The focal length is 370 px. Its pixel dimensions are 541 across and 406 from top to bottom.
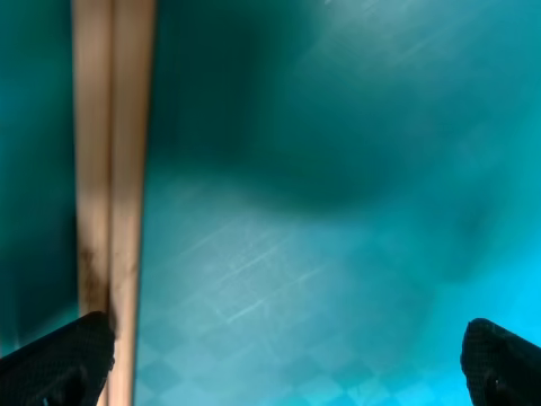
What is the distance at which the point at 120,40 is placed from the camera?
76 millimetres

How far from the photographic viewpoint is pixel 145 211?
0.311 feet

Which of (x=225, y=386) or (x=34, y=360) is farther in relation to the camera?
(x=225, y=386)

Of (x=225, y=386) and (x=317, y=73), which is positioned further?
(x=225, y=386)

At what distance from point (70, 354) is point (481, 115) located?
0.357 ft

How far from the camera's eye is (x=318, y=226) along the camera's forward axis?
98mm

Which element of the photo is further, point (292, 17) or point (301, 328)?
point (301, 328)

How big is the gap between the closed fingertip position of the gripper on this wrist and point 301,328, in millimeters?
20

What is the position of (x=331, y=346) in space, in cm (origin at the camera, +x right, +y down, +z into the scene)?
(2.0, 4.7, 11.7)

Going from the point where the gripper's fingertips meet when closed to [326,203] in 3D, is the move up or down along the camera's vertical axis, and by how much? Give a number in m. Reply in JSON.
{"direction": "up", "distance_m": 0.034}

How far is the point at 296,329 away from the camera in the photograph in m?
0.11

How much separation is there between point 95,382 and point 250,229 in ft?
0.17

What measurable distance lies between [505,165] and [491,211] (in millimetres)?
14

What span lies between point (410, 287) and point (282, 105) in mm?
67

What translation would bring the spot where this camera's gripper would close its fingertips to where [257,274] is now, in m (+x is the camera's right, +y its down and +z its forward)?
(-0.008, -0.014, 0.009)

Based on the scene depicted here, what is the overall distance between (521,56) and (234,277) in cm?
9.1

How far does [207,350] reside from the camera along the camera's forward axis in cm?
11.6

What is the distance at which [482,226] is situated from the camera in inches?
3.94

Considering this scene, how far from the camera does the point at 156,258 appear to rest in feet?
0.33

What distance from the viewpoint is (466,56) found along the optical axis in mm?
81

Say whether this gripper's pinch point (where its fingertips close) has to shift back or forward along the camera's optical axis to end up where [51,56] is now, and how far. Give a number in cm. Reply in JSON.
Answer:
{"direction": "back", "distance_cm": 2.0}

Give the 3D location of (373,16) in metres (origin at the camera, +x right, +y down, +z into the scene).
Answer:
(0.022, -0.040, 0.077)

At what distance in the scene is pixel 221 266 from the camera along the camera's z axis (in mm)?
103

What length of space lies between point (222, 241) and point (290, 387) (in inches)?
2.42

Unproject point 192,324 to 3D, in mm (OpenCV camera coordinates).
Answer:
(-23, 36, 111)
